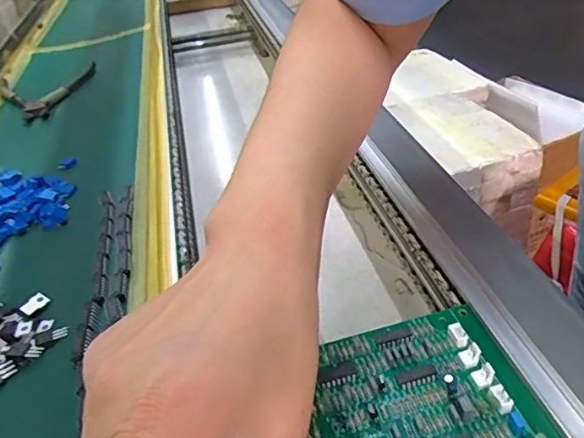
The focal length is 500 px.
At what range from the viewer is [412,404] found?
0.740 feet

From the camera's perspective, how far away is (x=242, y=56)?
0.99 m

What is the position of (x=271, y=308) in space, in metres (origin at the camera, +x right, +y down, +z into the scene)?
(-0.007, 0.030, 0.167)

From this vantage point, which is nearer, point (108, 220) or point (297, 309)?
point (297, 309)

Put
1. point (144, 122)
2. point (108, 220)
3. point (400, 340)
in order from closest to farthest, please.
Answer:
1. point (400, 340)
2. point (108, 220)
3. point (144, 122)

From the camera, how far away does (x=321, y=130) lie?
0.23 m

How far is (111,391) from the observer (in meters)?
0.15

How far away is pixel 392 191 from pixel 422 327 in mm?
128

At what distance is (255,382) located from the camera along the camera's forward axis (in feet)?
0.49

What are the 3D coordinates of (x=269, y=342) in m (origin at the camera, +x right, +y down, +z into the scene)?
(-0.007, 0.039, 0.161)

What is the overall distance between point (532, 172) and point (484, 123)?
0.14 meters

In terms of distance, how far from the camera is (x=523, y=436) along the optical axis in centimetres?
20.7

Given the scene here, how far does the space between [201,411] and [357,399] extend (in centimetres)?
11.5

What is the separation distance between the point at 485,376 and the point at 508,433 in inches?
1.01

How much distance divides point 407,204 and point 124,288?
0.19 meters

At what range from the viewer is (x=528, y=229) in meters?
0.88

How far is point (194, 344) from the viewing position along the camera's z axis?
0.493ft

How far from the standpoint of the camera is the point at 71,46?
2.516 ft

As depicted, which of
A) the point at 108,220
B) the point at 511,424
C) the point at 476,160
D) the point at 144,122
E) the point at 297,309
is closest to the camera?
the point at 297,309

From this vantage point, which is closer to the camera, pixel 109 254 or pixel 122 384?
pixel 122 384

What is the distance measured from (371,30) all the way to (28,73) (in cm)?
55.2

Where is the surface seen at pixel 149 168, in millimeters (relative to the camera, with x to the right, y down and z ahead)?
(-114, -40, 411)

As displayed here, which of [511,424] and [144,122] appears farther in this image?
[144,122]
